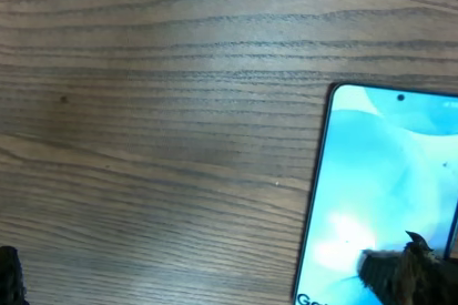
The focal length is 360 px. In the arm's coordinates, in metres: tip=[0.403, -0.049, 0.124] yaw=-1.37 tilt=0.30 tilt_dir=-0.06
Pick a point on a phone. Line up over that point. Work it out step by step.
Phone: at (400, 140)
Spot straight below the gripper: (179, 158)
Offset right in the picture ≈ 0.136 m
Offset up in the picture ≈ 0.012 m
Picture right, in the arm's axes = (cos(yaw), sin(yaw)) = (cos(-1.37), sin(-1.37)) = (0.199, -0.980)
Picture up, in the arm's axes = (-sin(yaw), cos(yaw)) = (0.980, 0.199)
Move = offset right · picture right + offset up · picture up = 0.136 · (0.199, -0.980) + 0.012 · (0.980, 0.199) = (0.039, -0.131) m
Target = tip + move = (0.403, -0.049) + (0.039, -0.131) = (0.442, -0.180) m
Distance to move = √(0.039² + (-0.131)²) = 0.137 m
Lined up to begin with (within 0.02 m)? 0.137 ≥ 0.02, so no
